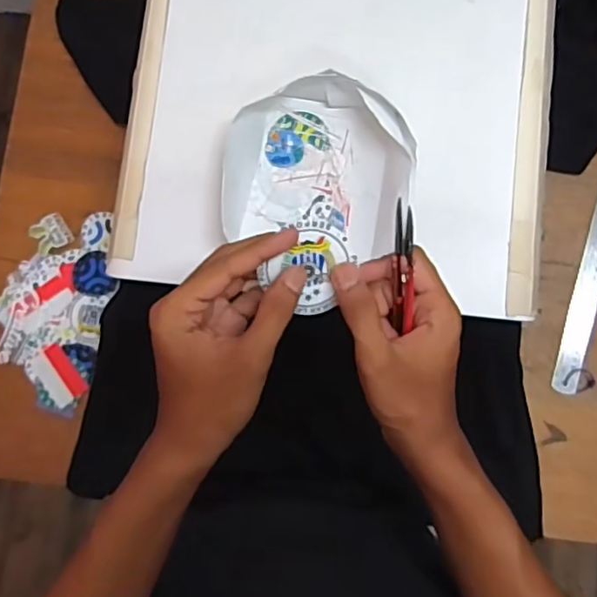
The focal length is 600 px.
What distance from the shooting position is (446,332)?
378 millimetres

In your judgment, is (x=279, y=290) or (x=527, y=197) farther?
(x=527, y=197)

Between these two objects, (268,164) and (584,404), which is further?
(584,404)

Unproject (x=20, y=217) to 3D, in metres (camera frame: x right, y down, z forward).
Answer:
(-0.338, -0.102, 0.732)

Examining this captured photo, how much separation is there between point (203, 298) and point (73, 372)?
16.35 inches

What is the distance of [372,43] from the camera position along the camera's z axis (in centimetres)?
55.5

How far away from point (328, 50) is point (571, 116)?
33.1cm

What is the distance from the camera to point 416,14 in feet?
1.800

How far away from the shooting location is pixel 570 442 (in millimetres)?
705

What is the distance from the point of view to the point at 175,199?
0.568m

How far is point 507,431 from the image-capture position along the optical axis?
676 millimetres

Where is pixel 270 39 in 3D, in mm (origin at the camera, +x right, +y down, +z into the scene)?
(-28, -258, 566)

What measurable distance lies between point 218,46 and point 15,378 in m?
0.448

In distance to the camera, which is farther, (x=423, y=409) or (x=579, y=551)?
(x=579, y=551)

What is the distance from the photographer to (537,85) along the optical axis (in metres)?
0.544

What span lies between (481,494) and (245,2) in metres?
0.480

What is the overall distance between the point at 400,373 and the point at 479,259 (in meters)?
0.220

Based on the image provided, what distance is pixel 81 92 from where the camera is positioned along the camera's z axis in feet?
2.342

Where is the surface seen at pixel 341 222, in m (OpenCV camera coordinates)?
(0.040, -0.072, 0.546)

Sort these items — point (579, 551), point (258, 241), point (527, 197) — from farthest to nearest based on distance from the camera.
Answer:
1. point (579, 551)
2. point (527, 197)
3. point (258, 241)

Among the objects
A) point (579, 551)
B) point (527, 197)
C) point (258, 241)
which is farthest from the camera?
point (579, 551)

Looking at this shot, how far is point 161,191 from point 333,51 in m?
0.217

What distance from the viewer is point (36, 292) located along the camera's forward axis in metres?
0.716
